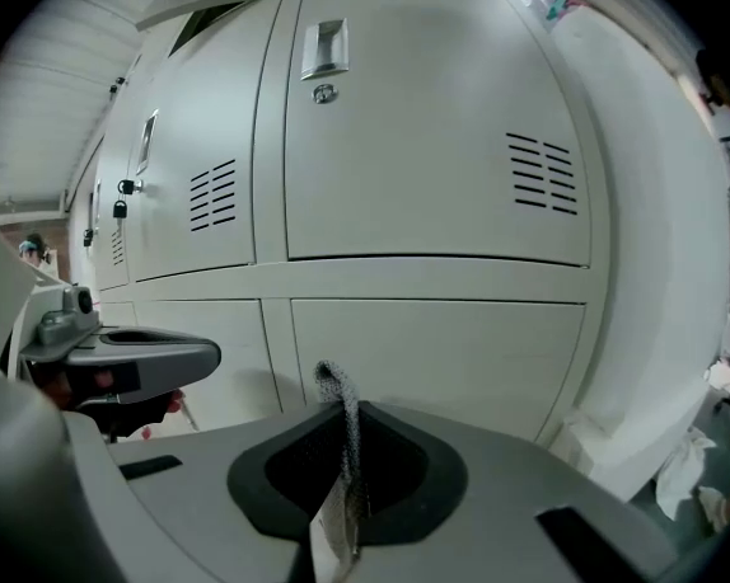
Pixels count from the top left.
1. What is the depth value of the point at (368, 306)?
141 millimetres.
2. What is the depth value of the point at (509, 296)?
125 millimetres.
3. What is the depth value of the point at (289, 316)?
152 millimetres.
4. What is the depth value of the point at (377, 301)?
140 millimetres.
